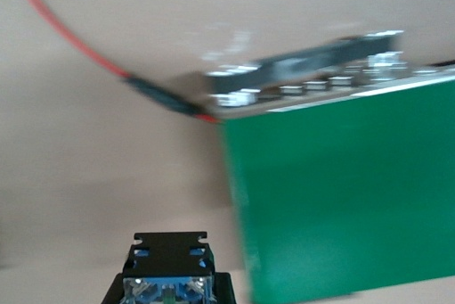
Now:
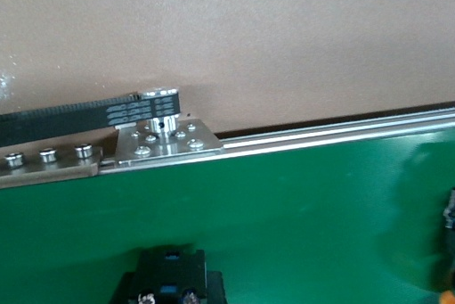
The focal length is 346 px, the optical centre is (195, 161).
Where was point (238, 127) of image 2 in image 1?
[422, 62]
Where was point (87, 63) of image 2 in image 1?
[306, 16]
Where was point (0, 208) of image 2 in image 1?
[283, 122]
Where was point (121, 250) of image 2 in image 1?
[360, 154]
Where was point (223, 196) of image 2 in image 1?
[445, 110]
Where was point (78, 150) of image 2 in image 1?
[334, 79]
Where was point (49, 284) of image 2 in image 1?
[305, 181]
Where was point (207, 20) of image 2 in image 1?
out of view
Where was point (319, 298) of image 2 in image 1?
out of view
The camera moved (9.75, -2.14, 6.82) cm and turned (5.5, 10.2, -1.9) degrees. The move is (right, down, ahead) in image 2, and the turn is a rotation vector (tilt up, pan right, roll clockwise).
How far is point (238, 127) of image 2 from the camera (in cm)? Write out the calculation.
Same point in image 1: (422, 62)
Lens distortion: small
Without the rotation = (422, 62) rotated by (-5.5, -10.2, 1.9) degrees = (341, 110)
Disparity in x = 341 - 238 = 103 px
Pixels from centre = 341 - 195 = 146 px
Depth = (focal length · move right - pixels from centre · move ahead) / disparity = (346 · 9.75 - 146 · 6.82) / 103 = (3373.5 - 995.72) / 103 = 2377.78 / 103 = 23.1 cm
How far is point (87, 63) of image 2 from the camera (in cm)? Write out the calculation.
Same point in image 1: (306, 16)
Lens distortion: small
Without the rotation = (306, 16) rotated by (-5.5, -10.2, 1.9) degrees = (242, 61)
Disparity in x = 242 - 87 = 155 px
Pixels from centre = 242 - 195 = 47 px
Depth = (focal length · move right - pixels from centre · move ahead) / disparity = (346 · 9.75 - 47 · 6.82) / 155 = (3373.5 - 320.54) / 155 = 3052.96 / 155 = 19.7 cm
